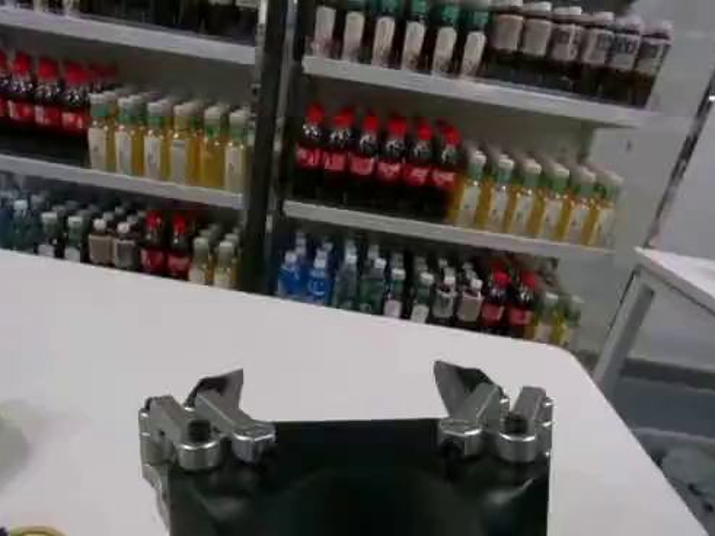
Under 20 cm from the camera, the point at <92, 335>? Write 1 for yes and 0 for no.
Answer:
0
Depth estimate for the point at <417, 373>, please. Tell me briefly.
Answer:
Seen from the camera, the point at <417, 373> lies at a depth of 49.2 cm.
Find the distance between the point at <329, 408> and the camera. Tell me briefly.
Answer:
The estimated depth of the point at <329, 408> from the camera is 41.6 cm.
